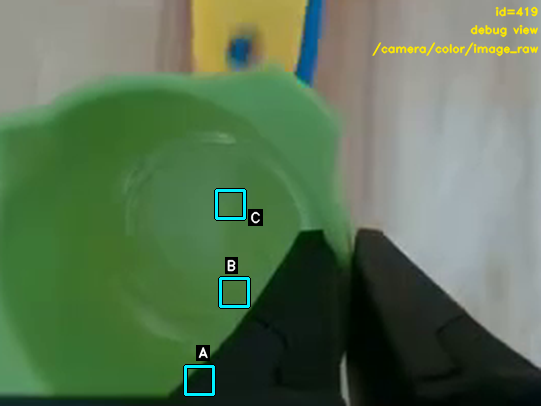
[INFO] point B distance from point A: 65 mm
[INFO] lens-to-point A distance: 62 mm
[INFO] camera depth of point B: 127 mm
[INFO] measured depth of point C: 126 mm
